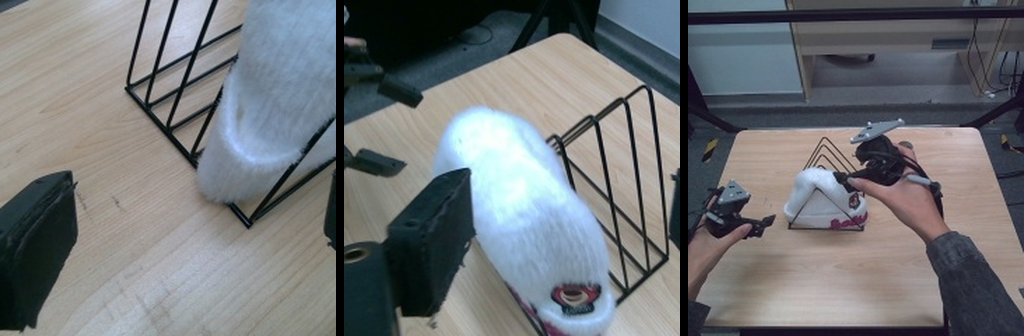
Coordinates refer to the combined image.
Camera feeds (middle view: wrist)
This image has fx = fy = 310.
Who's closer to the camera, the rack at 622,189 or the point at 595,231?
The point at 595,231

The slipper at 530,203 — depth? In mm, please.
~189 millimetres

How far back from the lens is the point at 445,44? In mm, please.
~1649 millimetres

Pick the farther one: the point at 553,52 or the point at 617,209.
The point at 553,52

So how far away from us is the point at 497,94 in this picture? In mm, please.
~495 millimetres

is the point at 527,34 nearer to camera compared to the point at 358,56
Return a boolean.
False

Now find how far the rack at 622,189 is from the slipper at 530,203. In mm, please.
~225 millimetres

